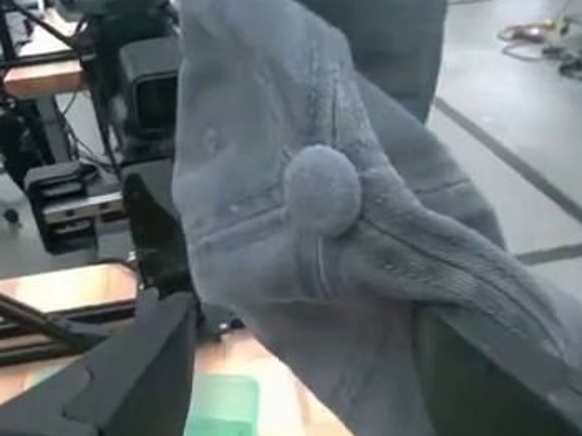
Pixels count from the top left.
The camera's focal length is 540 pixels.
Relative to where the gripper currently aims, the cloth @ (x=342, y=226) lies 1 centimetre right and 2 centimetres up.
